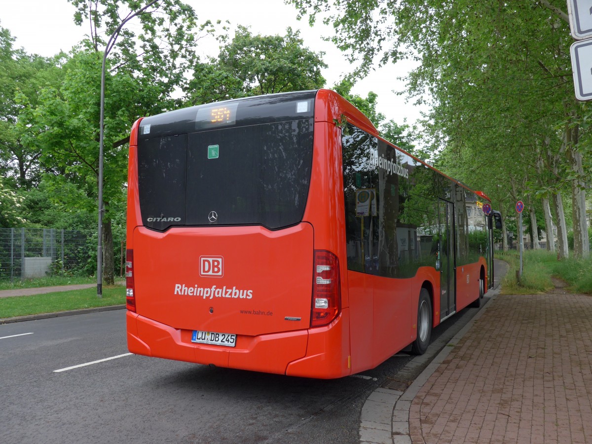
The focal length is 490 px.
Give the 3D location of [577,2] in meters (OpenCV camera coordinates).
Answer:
(1.85, -1.44, 3.20)

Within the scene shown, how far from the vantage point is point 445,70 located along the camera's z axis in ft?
46.9

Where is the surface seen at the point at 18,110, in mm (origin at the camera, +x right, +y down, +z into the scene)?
(-19557, -7861, 34281)

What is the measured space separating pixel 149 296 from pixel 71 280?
740 inches

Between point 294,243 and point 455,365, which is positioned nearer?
point 294,243

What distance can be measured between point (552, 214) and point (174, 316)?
178ft

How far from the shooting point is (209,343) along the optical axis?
4.92m

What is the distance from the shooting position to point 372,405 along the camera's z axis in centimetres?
491

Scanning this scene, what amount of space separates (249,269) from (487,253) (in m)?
10.7

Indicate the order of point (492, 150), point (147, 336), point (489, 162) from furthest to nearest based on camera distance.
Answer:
point (489, 162) → point (492, 150) → point (147, 336)

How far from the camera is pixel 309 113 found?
15.2ft

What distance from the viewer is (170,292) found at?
17.0ft

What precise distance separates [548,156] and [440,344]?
19.5 metres

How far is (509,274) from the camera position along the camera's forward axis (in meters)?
18.0

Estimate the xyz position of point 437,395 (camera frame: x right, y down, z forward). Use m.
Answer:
(1.48, 1.82, 5.09)

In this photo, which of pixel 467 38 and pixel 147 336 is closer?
pixel 147 336

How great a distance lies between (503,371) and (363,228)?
9.31 ft

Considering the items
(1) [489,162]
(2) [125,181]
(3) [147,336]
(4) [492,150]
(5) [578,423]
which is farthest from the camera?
(1) [489,162]

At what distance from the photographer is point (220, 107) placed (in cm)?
516

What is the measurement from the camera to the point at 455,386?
5430 mm

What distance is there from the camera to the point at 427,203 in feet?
24.7

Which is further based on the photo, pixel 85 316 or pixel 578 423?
pixel 85 316

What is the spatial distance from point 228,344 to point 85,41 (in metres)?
16.7
